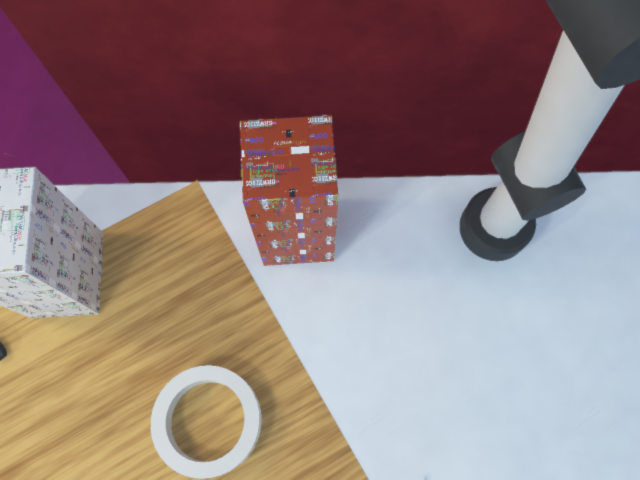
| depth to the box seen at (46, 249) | 0.531 metres |
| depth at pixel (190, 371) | 0.610 metres |
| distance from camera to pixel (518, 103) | 1.042 metres |
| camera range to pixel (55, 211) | 0.554 metres |
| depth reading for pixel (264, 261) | 0.652 metres |
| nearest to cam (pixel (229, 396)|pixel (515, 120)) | Pixel (229, 396) |
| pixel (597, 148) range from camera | 1.214 metres |
